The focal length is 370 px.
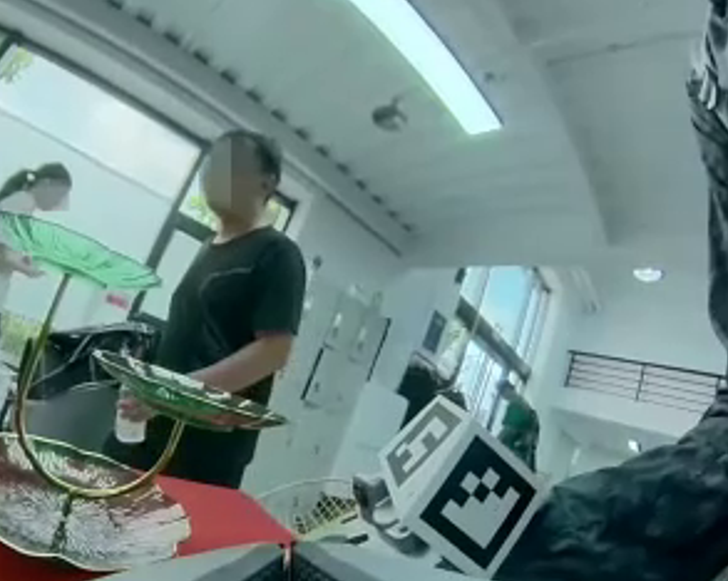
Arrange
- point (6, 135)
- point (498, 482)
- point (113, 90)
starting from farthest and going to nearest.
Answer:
1. point (113, 90)
2. point (6, 135)
3. point (498, 482)

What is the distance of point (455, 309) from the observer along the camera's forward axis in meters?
4.731

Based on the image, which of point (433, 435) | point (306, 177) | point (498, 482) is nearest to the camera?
point (498, 482)

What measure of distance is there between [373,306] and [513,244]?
126.5 centimetres

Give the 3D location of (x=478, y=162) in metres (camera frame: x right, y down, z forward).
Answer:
(0.825, -0.920, 2.712)

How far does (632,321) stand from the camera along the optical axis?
6.250 metres

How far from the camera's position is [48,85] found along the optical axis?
202.7 cm

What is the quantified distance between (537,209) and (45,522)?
3.300m

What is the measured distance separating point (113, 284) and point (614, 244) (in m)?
3.059

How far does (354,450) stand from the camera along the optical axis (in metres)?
2.946

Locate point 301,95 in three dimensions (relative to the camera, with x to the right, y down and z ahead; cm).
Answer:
(-39.9, -140.5, 258.1)

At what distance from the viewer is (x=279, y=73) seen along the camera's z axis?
241.3 centimetres

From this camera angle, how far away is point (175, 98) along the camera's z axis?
2390mm

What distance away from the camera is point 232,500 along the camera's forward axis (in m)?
0.560

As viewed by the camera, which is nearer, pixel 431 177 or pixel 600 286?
pixel 431 177

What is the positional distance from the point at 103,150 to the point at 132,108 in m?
0.419

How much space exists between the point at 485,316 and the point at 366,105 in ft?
11.859

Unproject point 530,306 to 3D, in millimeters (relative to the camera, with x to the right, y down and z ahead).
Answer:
(2723, 212, 6108)

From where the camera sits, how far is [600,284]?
22.105ft

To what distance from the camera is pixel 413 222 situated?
12.376 ft

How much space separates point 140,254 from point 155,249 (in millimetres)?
123

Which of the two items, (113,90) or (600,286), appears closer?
(113,90)

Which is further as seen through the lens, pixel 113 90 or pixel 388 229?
pixel 388 229
